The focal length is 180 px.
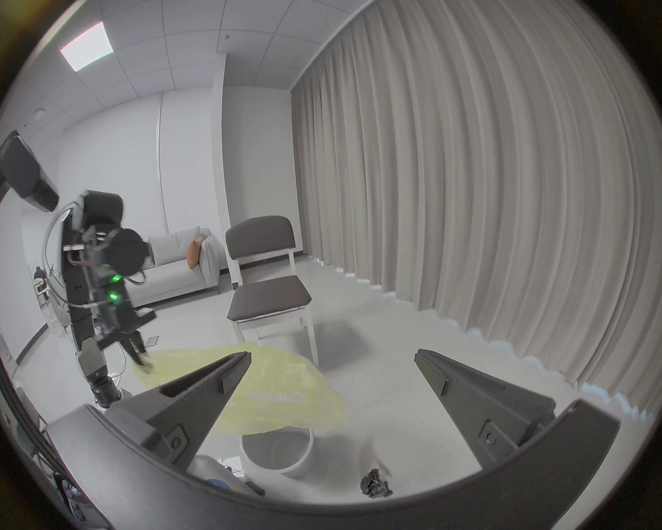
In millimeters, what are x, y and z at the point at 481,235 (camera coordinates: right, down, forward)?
(851, -170, 818)

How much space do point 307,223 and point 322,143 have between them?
122.0 centimetres

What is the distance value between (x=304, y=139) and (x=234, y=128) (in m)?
1.108

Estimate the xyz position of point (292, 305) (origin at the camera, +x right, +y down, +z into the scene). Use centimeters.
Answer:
(-16.6, 17.3, 76.9)

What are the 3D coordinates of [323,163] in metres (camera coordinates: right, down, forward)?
(-0.083, -1.268, 2.031)

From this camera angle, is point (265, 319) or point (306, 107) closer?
point (265, 319)

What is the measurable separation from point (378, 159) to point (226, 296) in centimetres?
207.9

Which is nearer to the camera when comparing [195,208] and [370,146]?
[370,146]

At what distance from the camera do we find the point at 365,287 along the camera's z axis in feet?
6.088

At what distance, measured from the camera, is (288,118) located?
2460 millimetres

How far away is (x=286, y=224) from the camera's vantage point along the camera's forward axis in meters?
1.018

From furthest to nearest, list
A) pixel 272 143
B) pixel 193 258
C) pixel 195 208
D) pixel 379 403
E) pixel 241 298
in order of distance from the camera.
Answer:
pixel 272 143 → pixel 195 208 → pixel 193 258 → pixel 241 298 → pixel 379 403

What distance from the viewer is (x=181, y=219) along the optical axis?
2.008 meters

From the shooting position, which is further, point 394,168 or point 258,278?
point 258,278

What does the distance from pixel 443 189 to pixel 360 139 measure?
95.7 cm

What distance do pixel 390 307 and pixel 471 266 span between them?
71.9 centimetres

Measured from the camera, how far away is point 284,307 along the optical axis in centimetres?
75.4

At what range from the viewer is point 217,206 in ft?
5.561

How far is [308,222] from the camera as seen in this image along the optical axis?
2.766m

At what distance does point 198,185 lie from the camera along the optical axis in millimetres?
1996

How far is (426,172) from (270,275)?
213.6cm

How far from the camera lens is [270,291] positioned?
2.932 feet

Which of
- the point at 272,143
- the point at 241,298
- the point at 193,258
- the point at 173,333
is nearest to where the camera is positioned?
the point at 241,298
